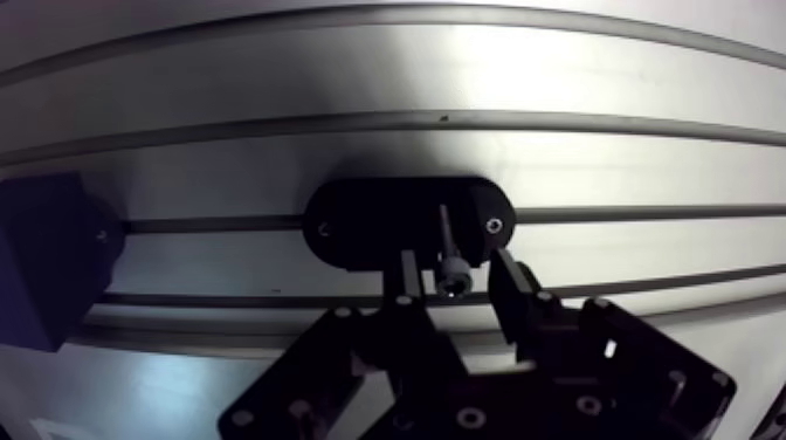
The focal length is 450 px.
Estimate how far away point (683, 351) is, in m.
0.10
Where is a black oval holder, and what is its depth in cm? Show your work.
Location: (372, 222)
Opposite edges: (302, 225), (516, 221)
Size in the image = √((516 - 302)² + (225 - 221)²) = 214 px
Actual size ≈ 10.5 cm
Depth = focal length × actual size / size in the image = 450 × 10.5 / 214 = 22.1 cm
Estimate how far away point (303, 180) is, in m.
0.22
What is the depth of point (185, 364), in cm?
25.8
